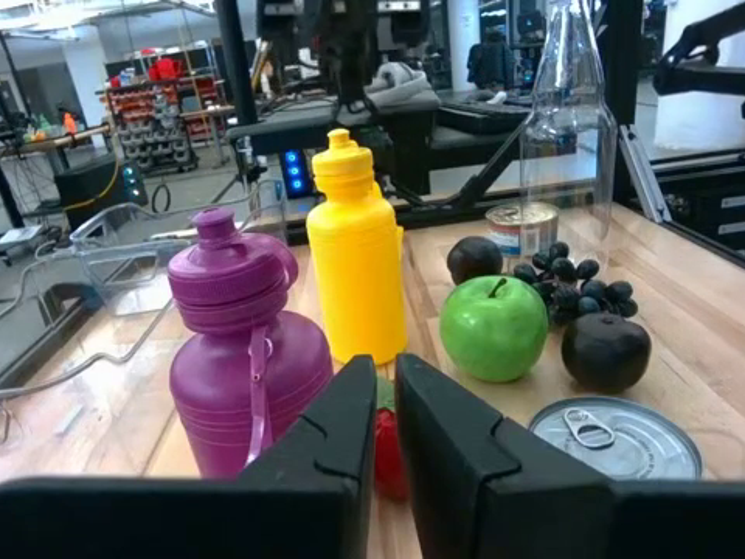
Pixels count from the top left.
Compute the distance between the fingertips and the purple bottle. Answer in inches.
Approximately 4.0 inches.

